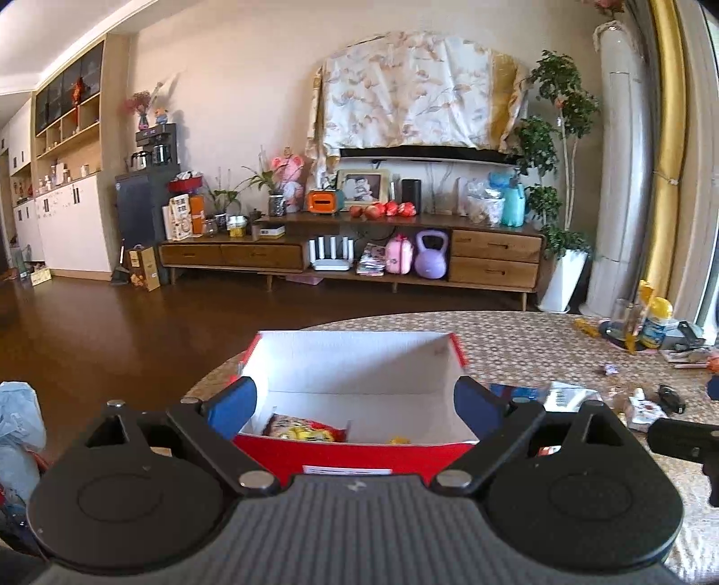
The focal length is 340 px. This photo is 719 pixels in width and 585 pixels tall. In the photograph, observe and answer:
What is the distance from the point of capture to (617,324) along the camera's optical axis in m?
0.591

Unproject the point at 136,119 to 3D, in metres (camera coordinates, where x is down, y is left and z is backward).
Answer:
(-1.516, 1.851, -2.083)

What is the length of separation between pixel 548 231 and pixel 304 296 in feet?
4.868

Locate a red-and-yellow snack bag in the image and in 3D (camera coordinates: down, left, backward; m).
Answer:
(306,428), at (0.148, 0.058, -0.367)

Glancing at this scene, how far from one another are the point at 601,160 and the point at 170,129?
2.994m

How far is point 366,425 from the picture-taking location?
0.438 meters

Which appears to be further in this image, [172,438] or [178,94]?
[178,94]

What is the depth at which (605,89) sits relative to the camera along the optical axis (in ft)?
3.935

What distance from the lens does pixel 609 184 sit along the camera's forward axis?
1.383m

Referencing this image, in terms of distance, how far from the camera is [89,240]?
7.665 feet

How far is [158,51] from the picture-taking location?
1882mm

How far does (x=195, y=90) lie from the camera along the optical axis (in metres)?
1.992

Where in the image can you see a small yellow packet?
(399, 440)

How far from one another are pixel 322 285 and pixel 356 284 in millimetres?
218

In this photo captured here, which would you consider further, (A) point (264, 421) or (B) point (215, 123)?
(B) point (215, 123)

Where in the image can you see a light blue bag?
(18, 432)

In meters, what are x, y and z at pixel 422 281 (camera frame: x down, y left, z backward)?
(-0.104, -0.367, -1.845)

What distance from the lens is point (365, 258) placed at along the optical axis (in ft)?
6.319

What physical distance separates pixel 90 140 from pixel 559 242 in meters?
3.909

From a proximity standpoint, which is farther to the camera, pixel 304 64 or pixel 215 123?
pixel 215 123
